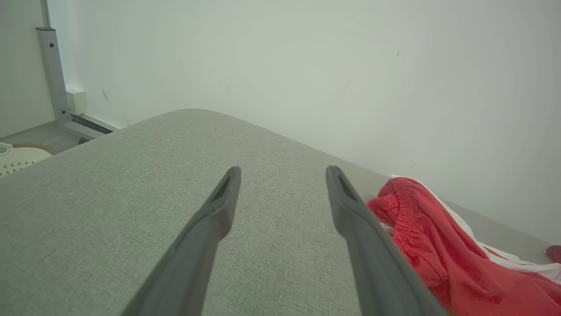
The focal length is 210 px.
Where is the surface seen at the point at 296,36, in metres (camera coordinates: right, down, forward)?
(0.038, -0.332, 0.541)

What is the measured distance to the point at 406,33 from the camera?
486 mm

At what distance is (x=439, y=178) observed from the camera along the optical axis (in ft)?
1.99

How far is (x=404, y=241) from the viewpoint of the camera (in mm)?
245

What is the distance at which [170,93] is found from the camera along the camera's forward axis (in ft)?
2.25

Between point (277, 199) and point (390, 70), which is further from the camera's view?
point (390, 70)

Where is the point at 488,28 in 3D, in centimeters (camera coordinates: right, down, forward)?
(45.7, -30.6, 44.5)

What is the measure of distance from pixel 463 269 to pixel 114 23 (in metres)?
0.99

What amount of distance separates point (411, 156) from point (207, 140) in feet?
1.79

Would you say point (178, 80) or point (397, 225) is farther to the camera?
point (178, 80)

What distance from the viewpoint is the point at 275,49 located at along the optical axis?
22.20 inches

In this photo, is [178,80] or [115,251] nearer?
[115,251]

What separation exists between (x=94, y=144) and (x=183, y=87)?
42.0 cm

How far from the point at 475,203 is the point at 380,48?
52.4 cm

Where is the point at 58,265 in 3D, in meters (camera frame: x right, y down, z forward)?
(-0.184, 0.082, 0.166)

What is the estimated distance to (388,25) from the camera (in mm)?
488

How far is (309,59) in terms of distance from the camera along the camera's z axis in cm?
55.6

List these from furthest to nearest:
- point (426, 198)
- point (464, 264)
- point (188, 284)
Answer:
point (426, 198)
point (464, 264)
point (188, 284)

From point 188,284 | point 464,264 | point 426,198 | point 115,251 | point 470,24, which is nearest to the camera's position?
point 188,284

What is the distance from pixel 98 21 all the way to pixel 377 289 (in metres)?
0.97

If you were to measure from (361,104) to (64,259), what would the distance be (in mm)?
616

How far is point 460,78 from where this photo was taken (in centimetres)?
49.7

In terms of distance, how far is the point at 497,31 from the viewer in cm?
44.4
